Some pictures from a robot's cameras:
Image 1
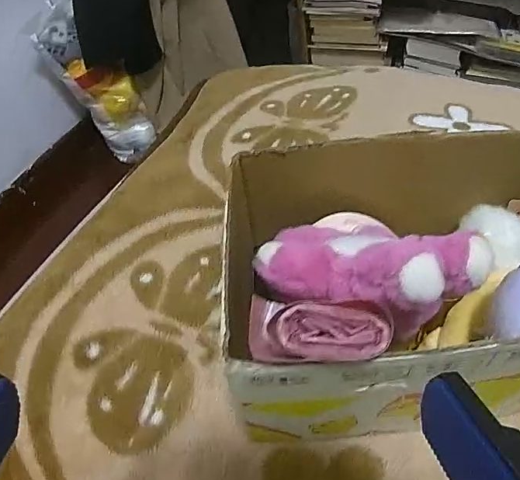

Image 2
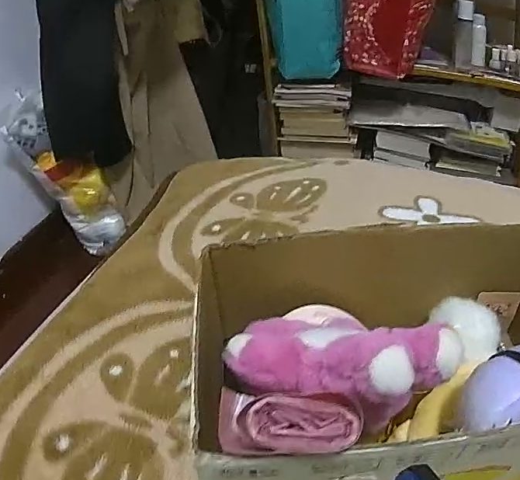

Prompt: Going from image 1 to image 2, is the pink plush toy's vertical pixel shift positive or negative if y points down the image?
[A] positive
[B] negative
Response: A

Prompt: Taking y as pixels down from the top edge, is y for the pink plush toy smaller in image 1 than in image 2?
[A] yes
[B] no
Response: A

